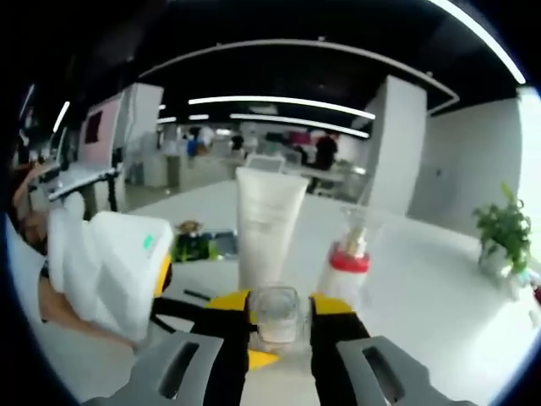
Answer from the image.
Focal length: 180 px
How far are the red-banded pump bottle at (x=347, y=262) and the green packet at (x=199, y=245) from each other?
Answer:
~0.31 meters
Please estimate how far point (x=324, y=64) lies from the tall white tube at (x=266, y=220).
Answer:
Close to 3.62 meters.
I'd like the distance from the camera to point (x=303, y=106).
Answer:
Around 3.59 meters.
what is distance between point (x=281, y=103) and point (x=364, y=145)
Answer:
Estimated: 2.18 meters.
How far back from the lens is the tall white tube at (x=266, y=220)?
Answer:
I'd estimate 0.15 meters.
Work out how far the green packet at (x=199, y=245) is from the camera's viewpoint.
Answer:
Roughly 0.35 meters.
